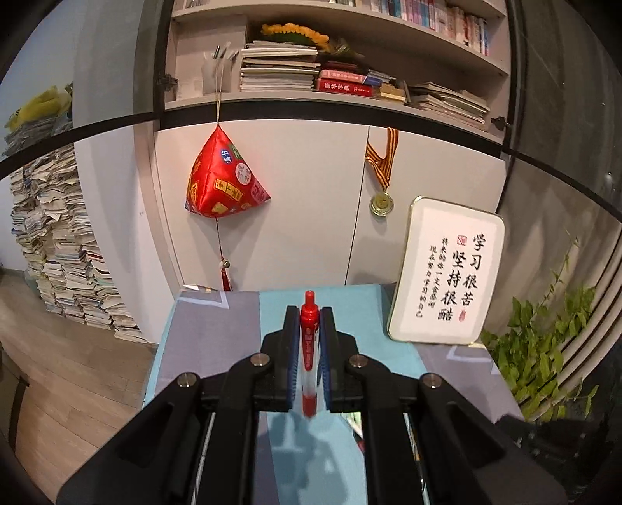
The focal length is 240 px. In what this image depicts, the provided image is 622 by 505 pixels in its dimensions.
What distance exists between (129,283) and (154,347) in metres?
0.37

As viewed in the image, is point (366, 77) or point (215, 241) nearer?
point (366, 77)

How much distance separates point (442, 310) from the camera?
0.35 m

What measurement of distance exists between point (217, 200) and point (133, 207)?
0.907 feet

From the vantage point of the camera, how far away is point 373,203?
0.60 metres

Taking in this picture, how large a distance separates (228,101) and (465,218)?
1.756 feet

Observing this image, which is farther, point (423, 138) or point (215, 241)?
point (215, 241)

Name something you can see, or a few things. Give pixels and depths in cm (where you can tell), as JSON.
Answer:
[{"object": "red pen", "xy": [310, 342]}, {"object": "red hanging ornament", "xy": [223, 179], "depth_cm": 40.8}, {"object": "medal", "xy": [381, 202], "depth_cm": 59.0}]

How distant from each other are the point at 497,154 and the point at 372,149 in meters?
0.49

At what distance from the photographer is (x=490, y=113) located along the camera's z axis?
0.55m

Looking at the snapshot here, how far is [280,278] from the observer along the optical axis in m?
0.71

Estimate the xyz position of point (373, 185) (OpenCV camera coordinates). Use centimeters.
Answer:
(15.6, -17.4, 57.5)

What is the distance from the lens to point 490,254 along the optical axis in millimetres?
326

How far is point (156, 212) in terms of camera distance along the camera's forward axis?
1.711 ft

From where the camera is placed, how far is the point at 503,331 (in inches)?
26.32

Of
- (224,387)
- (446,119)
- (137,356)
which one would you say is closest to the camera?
(224,387)

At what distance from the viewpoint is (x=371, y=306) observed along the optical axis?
0.44m

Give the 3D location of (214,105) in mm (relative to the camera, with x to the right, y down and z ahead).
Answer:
(-226, -340, 438)
